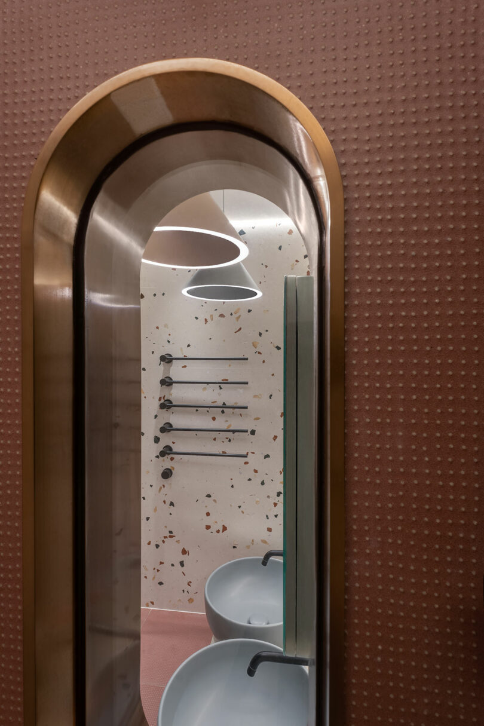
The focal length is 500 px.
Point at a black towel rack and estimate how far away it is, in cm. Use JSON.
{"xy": [172, 452], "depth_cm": 238.7}
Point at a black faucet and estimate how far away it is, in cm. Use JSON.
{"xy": [274, 659], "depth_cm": 125.7}
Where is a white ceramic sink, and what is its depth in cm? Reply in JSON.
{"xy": [246, 600], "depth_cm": 209.6}
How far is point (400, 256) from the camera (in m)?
0.931
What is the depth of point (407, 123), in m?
0.929
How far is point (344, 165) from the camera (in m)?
0.941
